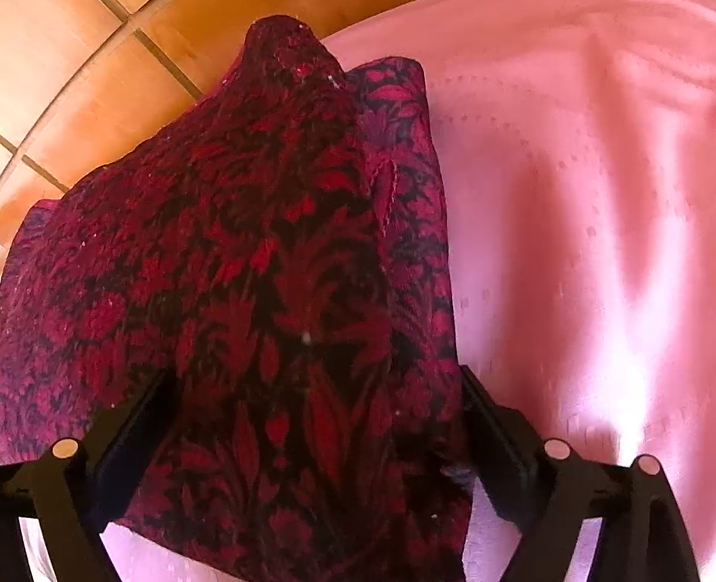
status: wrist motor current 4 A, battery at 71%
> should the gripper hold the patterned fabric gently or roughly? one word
gently
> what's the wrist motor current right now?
it's 4 A
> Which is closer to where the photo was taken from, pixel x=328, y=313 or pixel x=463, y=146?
pixel x=328, y=313
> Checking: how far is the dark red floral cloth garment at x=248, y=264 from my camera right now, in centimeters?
~11.0 cm
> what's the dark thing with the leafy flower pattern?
it's a piece of dark red and black floral fabric, bunched up and folded.
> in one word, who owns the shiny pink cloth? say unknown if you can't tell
unknown
